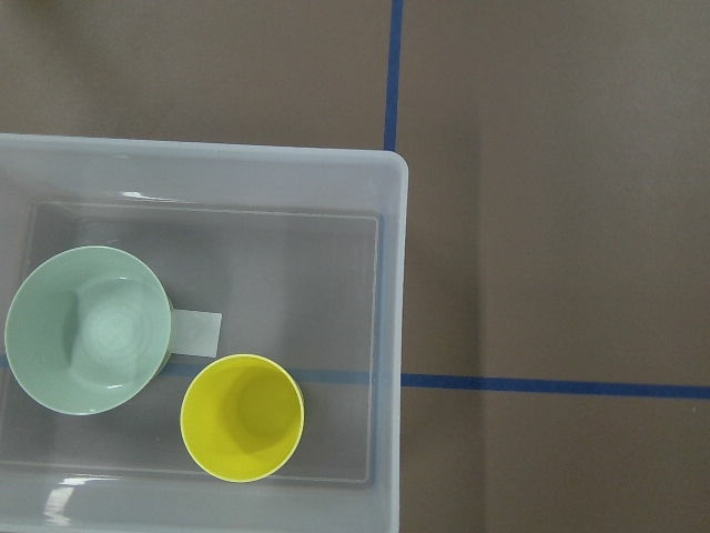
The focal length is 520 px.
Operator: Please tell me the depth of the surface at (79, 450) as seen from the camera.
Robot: Its depth is about 39.8 centimetres.
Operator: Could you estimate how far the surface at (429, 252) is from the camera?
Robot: About 42.2 centimetres.
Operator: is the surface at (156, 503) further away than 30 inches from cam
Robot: no
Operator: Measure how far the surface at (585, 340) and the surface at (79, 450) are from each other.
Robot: ~40.3 centimetres
